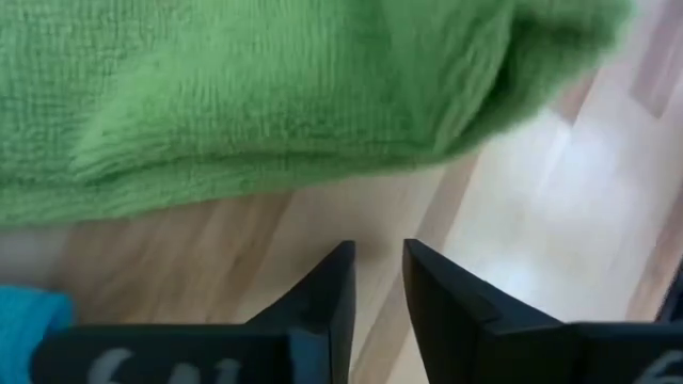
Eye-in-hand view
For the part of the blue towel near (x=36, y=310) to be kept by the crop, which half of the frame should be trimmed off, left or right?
Right.
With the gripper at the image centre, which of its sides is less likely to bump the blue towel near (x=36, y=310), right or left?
Right.
